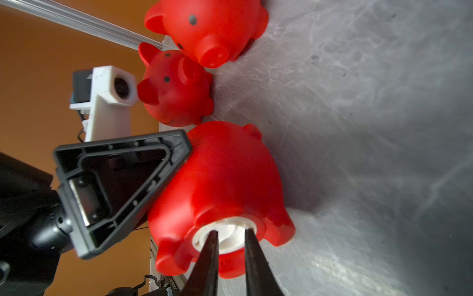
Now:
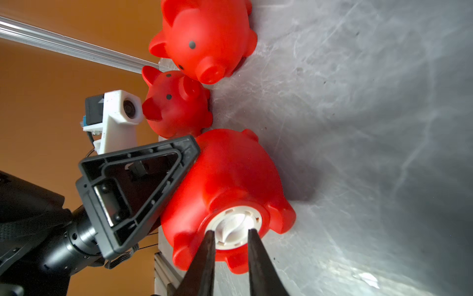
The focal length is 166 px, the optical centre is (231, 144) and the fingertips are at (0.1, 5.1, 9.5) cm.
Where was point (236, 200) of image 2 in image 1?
[228, 211]
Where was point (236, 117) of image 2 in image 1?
[239, 107]
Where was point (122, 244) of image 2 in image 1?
[99, 245]
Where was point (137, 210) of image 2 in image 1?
[117, 210]
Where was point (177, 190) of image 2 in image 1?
[163, 190]
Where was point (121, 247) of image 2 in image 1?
[97, 249]
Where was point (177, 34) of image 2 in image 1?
[176, 6]
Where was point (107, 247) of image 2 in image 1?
[82, 246]
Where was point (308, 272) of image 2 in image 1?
[303, 283]
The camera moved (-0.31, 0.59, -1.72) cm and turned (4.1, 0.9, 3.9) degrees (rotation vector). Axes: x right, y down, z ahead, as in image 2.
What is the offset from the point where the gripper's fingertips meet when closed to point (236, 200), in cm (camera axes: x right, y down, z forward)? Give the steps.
Match in image 1: (228, 211)
Lens distortion: small
Corrected for the turn = (228, 211) rotated by (-4.1, -0.9, -3.9) degrees = (230, 225)
Shift in y = 225 - 200 = 25 px
Pixels from centre = 225 - 144 = 81 px
Depth = (focal length * move down - pixels from centre * move ahead) / shift = (166 * 0.59 - 81 * (-1.72)) / 25 = (97.94 - (-139.32)) / 25 = 237.26 / 25 = 9.5 cm
Right of the camera ~ 0.3 cm
Down from the camera ~ 3.0 cm
Offset = (right, down, depth) - fingertips = (0.3, 3.0, 9.5) - (0.1, 5.1, 9.5) = (0.2, -2.1, 0.0) cm
Between the fingers? no
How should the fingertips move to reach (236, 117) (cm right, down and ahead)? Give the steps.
Match in image 1: (239, 107)
Lens distortion: small
Corrected for the turn = (239, 107) rotated by (-4.1, -0.9, -3.9) degrees = (234, 119)
Shift in x = 234 - 236 = -2 px, too small to triangulate
Depth ~ 23.7 cm
Right of the camera ~ 0.7 cm
Down from the camera ~ -3.7 cm
Offset = (right, down, depth) - fingertips = (0.7, -3.7, 23.7) - (0.1, 5.1, 9.5) = (0.6, -8.8, 14.2) cm
Between the fingers? no
